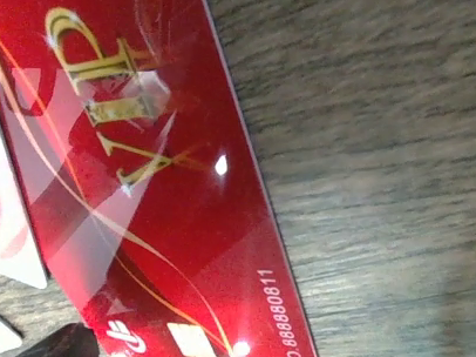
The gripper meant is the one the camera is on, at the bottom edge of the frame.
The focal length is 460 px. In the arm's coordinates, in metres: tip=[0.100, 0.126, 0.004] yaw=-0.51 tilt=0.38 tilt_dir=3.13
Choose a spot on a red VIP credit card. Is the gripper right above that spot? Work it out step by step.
Red VIP credit card: pixel (156, 233)
Going straight down, the gripper lands at: (262, 350)
Offset right in the image ~ -0.018 m
Offset up in the image ~ 0.031 m
Image right, in the arm's axes = (cos(yaw), sin(yaw)) = (cos(-0.51), sin(-0.51)) = (0.873, -0.488)
Image up, in the arm's axes = (-sin(yaw), cos(yaw)) = (0.488, 0.873)
Move = offset right * image right + offset up * image up = -0.018 * (0.873, -0.488) + 0.031 * (0.488, 0.873) = (-0.001, 0.036) m
Target = tip + move = (0.100, 0.126) + (-0.001, 0.036) = (0.099, 0.162) m
Distance to move = sqrt((-0.001)**2 + 0.036**2) = 0.036 m
Lined up (within 0.02 m)? 0.036 >= 0.02, so no
